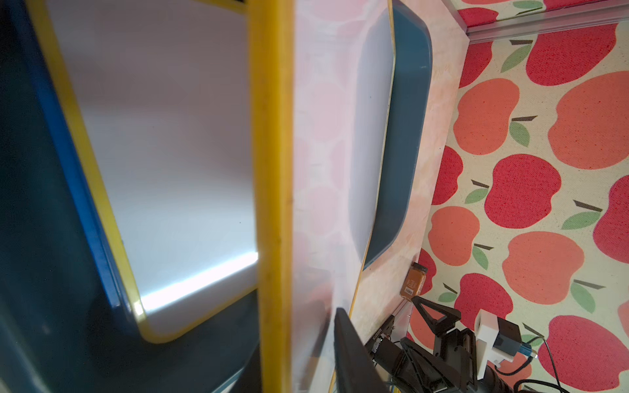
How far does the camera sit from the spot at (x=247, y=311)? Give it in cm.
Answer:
18.9 centimeters
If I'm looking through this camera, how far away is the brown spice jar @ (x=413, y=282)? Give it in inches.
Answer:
25.9 inches
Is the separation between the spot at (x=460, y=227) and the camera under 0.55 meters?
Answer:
no
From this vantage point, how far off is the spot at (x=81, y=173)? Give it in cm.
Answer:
10.8 centimeters
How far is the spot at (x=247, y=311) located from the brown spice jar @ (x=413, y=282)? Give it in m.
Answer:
0.611 meters
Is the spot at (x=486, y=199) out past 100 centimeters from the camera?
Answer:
no
